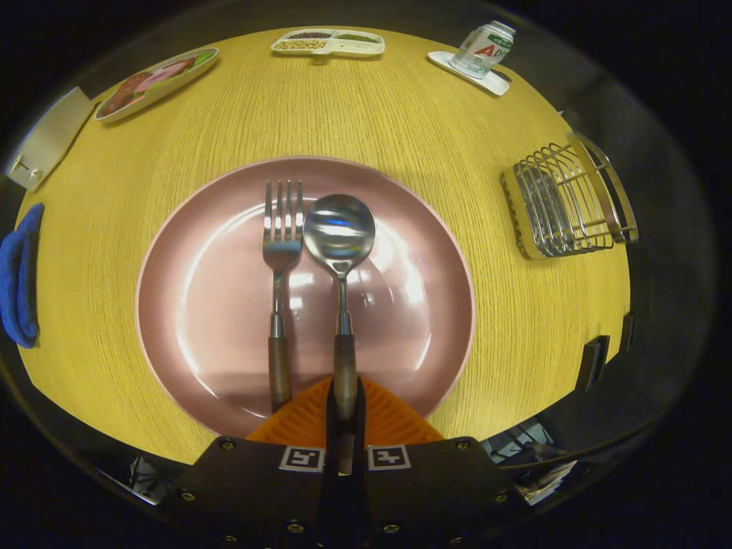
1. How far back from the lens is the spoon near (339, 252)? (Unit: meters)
0.14
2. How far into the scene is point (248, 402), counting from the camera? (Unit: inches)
5
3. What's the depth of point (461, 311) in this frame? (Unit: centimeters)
14
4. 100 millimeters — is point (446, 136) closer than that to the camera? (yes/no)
No.
